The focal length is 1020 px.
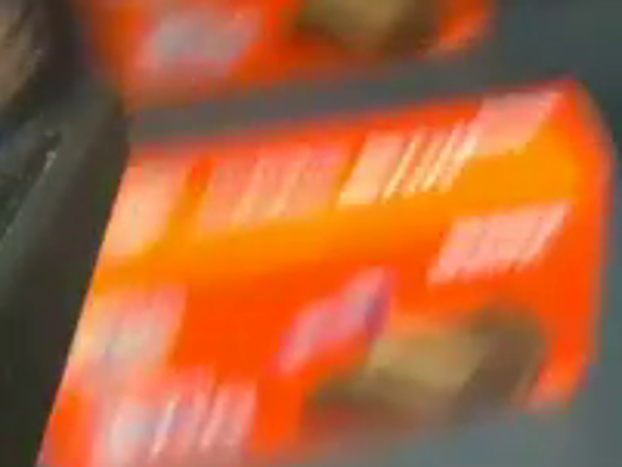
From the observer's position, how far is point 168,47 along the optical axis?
462 millimetres

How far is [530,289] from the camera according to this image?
29.4 centimetres

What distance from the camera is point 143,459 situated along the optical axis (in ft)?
1.07

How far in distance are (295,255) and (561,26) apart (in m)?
0.28

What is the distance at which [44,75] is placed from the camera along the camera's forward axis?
1.494ft

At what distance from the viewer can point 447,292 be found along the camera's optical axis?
0.29 meters

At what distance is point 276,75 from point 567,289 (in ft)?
0.73

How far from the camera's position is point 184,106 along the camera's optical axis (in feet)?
1.54

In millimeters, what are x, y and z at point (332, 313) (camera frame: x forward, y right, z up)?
(289, 7, -23)

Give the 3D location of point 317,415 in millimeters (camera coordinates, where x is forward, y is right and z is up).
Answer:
(323, 3, -57)

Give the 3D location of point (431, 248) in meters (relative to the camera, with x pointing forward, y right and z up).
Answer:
(0.277, 0.034, -0.004)

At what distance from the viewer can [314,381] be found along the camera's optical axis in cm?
31.0

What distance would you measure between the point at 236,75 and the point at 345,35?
53 millimetres

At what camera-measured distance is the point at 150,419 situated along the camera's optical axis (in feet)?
1.03

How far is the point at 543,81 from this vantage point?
45.9cm

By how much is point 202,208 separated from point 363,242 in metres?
0.05
